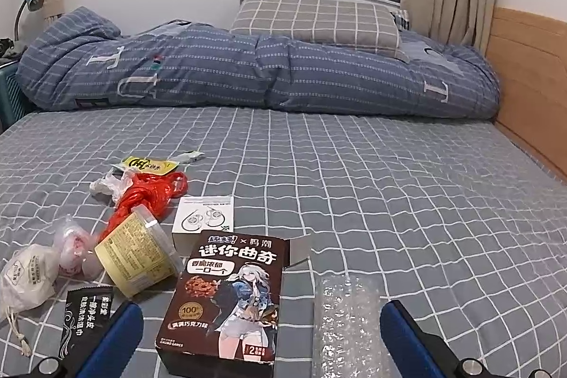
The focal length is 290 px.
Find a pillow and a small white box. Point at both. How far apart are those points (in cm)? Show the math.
Pillow: pixel (356, 24), depth: about 80.4 cm
Small white box: pixel (209, 211), depth: about 34.7 cm
Gap across the image: about 77.4 cm
Depth gap = 80.4 - 34.7 = 45.7 cm
Straight-line distance = sqrt(gap across the image^2 + depth gap^2) = sqrt(77.4^2 + 45.7^2) = 89.9 cm
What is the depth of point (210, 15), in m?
1.029
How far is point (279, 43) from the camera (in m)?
0.744
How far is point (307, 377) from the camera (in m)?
0.226
